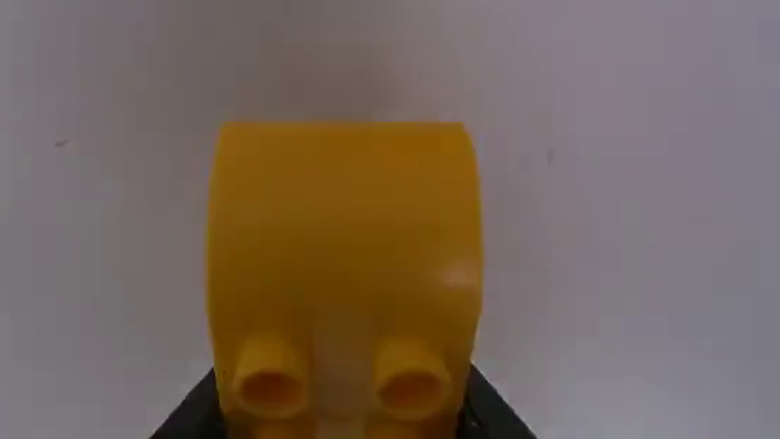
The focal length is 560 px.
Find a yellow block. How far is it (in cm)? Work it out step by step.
Location: (344, 227)
Edge pixels: (208, 308), (479, 308)
Apparent span = 479 - 208 = 271 px
Real span ≈ 3.1 cm
Distance from the camera = focal length * real span / apparent span = 560 * 3.1 / 271 = 6.4 cm
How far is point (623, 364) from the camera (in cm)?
13.4
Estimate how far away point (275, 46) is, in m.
0.098
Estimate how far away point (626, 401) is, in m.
0.140
